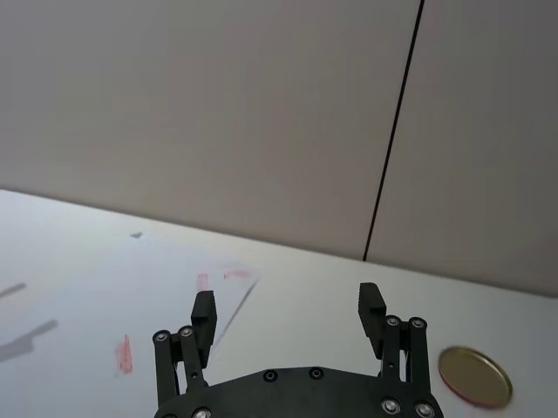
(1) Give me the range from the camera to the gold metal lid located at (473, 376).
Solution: 33.5 centimetres
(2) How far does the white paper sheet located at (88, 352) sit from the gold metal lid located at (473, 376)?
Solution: 37.8 centimetres
